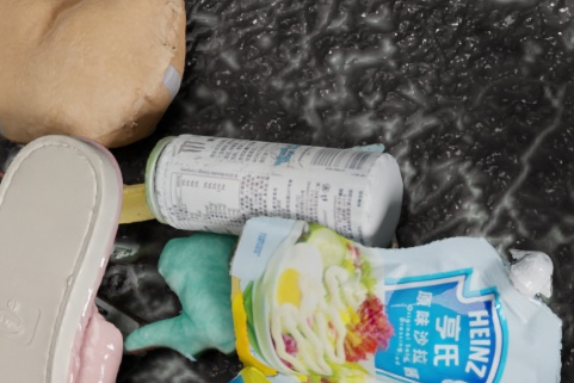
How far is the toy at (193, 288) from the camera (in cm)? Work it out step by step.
Edges: (192, 234), (191, 359)
True span across the view ≈ 7.7 cm
Span in the image = √((192 - 191)² + (359 - 234)²) = 125 px
Focal length ≈ 1100 px
Depth = focal length × true span / span in the image = 1100 × 7.7 / 125 = 67.8 cm
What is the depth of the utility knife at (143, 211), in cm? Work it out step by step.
Edges: (119, 222), (383, 145)
True span across the view ≈ 17.8 cm
Span in the image = √((383 - 119)² + (222 - 145)²) = 275 px
Depth = focal length × true span / span in the image = 1100 × 17.8 / 275 = 71.2 cm
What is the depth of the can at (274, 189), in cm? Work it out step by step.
Edges: (146, 177), (403, 197)
True span across the view ≈ 15.3 cm
Span in the image = √((403 - 146)² + (197 - 177)²) = 258 px
Depth = focal length × true span / span in the image = 1100 × 15.3 / 258 = 65.2 cm
